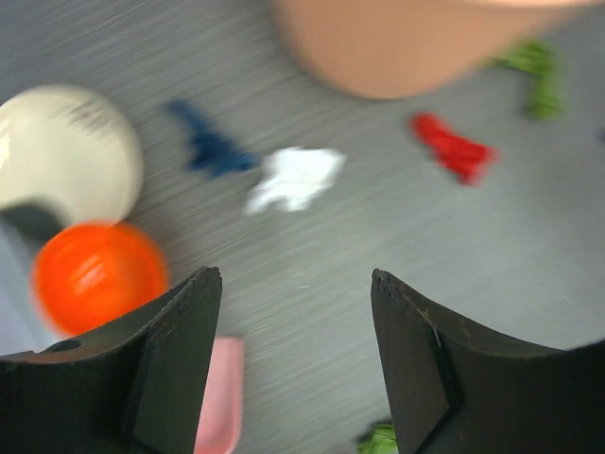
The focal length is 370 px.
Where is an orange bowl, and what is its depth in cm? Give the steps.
Location: (97, 271)
Opposite edges: (39, 299), (152, 243)
Apparent size = sqrt((152 - 39)^2 + (299 - 243)^2) = 126 px
Physical size ≈ 10.7 cm
Distance from the camera = focal length * physical size / apparent size = 370 * 10.7 / 126 = 31.4 cm
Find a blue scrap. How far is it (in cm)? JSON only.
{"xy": [215, 150], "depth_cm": 35.4}
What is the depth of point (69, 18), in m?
0.354
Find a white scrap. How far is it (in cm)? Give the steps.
Location: (299, 174)
Opposite edges: (292, 147), (296, 210)
Apparent size = sqrt((296 - 292)^2 + (210 - 147)^2) = 63 px
Physical size ≈ 6.1 cm
Distance from the camera = focal length * physical size / apparent size = 370 * 6.1 / 63 = 35.8 cm
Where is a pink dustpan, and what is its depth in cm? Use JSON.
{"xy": [219, 427], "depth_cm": 39.2}
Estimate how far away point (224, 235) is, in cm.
38.2
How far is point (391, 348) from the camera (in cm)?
11.5
